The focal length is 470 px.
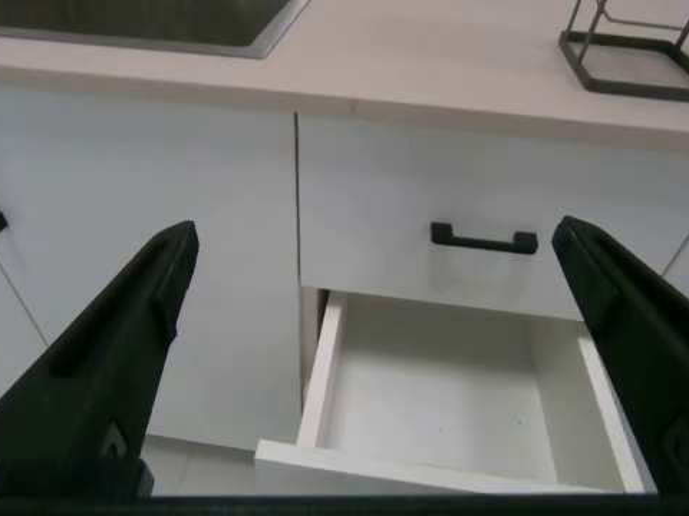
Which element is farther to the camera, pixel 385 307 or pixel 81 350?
pixel 385 307

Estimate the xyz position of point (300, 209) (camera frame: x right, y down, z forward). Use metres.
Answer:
(-0.043, -0.047, 0.467)

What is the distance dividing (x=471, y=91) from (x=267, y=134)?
0.179 metres

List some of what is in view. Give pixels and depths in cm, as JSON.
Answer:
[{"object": "open white drawer", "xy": [323, 364], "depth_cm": 50.6}]

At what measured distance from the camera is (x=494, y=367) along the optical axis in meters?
0.670

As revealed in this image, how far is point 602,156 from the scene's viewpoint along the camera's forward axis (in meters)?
0.397

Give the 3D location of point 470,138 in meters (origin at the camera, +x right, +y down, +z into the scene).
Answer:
(0.106, -0.101, 0.398)

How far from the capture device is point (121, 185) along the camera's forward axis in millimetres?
476

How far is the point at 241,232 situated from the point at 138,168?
0.117 meters

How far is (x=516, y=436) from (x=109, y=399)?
2.025 ft

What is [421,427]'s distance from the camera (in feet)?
1.972

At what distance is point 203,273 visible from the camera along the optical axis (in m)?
0.539

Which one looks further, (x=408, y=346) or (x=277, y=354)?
(x=408, y=346)

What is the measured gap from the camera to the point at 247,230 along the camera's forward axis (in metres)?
0.491

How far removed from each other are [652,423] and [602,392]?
1.583ft

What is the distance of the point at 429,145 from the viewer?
0.407 metres

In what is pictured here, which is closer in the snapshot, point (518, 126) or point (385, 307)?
point (518, 126)

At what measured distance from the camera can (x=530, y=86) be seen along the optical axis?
0.417m
